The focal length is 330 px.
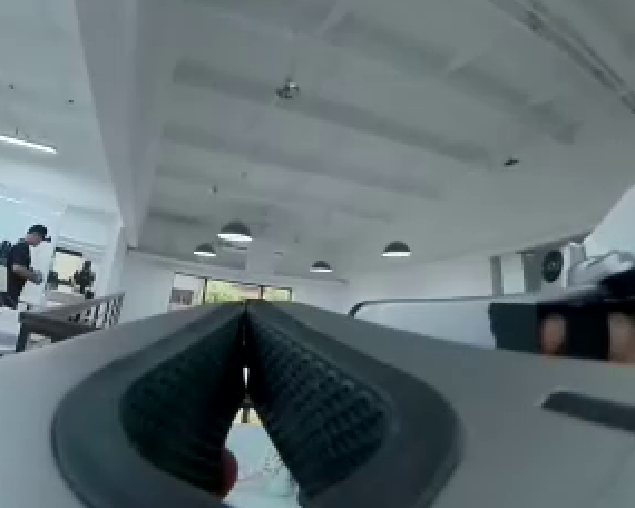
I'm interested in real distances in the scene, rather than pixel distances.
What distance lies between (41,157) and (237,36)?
439.4 cm

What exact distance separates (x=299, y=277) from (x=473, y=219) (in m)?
3.916

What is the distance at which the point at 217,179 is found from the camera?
20.341 ft

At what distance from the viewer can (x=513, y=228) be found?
5.696 m

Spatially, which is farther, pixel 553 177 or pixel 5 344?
pixel 553 177

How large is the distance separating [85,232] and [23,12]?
3.967 metres

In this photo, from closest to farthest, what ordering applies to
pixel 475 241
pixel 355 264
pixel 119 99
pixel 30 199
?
pixel 119 99 → pixel 30 199 → pixel 475 241 → pixel 355 264

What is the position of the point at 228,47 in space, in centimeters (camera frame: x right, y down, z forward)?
(-87.4, -210.0, 291.3)

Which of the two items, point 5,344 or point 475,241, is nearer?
point 5,344

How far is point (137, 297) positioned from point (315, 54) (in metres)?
6.111

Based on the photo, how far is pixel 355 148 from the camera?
504.7cm

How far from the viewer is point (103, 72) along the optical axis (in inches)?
48.05

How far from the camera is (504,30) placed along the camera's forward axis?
8.563 ft

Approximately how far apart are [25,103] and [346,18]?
520.2 cm

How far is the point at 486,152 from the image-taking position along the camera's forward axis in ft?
17.357

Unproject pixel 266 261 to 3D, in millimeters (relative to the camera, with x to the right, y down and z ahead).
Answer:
(-1116, 195, 7540)

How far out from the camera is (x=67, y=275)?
198.74 inches

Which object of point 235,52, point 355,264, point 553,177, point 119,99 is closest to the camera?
point 119,99

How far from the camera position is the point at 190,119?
14.042 ft

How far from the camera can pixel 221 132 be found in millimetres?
4639

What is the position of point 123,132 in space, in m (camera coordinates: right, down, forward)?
(-1.267, -0.747, 1.855)

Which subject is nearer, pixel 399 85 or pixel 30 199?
pixel 399 85

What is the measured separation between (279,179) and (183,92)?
108.52 inches
